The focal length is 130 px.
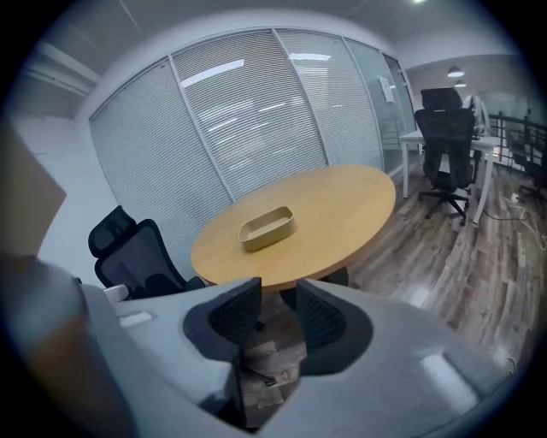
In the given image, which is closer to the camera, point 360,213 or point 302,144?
point 360,213

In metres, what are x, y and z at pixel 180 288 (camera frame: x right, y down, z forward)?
(-0.560, 0.423, 0.605)

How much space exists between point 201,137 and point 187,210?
69.3 centimetres

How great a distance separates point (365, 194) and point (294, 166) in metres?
1.044

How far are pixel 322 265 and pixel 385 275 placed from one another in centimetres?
97.8

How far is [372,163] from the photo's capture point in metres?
1.644

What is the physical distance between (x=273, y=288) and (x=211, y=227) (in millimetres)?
603

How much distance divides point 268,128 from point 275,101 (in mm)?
309

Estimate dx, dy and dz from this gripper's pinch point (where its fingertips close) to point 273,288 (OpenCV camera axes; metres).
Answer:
(0.002, 0.091, 0.134)

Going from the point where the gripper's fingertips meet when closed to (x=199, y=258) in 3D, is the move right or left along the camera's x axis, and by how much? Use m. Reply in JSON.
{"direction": "left", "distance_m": 0.287}

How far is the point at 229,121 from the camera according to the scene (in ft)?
3.220

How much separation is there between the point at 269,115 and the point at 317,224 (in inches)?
49.06

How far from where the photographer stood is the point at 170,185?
3.229ft

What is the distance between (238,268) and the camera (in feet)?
1.049

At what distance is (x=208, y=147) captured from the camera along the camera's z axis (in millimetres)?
1000

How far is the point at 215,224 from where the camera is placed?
73.4 centimetres

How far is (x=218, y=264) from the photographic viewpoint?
0.365 meters

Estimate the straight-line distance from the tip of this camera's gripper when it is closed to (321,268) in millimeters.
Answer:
158

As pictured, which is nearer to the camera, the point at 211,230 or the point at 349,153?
the point at 211,230

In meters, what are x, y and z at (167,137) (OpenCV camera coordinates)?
(-0.963, -0.714, 0.846)

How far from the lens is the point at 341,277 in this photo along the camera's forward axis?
0.904 m

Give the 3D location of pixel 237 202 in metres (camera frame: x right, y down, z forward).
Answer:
(-0.307, -0.118, 1.004)

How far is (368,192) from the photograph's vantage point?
378 mm

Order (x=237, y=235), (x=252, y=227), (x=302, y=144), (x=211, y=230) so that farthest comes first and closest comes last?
(x=302, y=144), (x=211, y=230), (x=237, y=235), (x=252, y=227)

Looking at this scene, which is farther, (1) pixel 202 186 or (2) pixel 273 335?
(1) pixel 202 186

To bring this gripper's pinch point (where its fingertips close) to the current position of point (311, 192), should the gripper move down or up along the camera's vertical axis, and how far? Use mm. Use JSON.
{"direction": "up", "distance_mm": 167}

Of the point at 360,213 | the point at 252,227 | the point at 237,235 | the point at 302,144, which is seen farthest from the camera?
the point at 302,144
